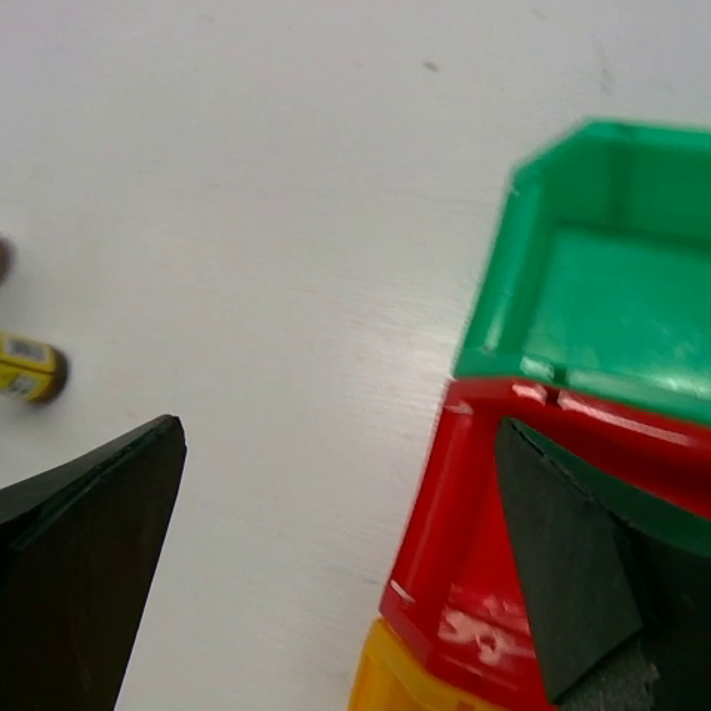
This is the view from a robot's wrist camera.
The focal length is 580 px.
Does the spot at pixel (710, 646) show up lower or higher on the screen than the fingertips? lower
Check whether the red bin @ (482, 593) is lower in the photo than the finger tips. yes
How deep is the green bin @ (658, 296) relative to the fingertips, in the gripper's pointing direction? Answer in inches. 5.4 inches
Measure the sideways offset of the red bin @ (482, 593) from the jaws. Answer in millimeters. right: 66 millimeters
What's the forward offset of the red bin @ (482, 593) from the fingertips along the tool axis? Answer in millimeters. 14 millimeters
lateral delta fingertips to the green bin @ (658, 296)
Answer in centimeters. right: 16.0 centimeters
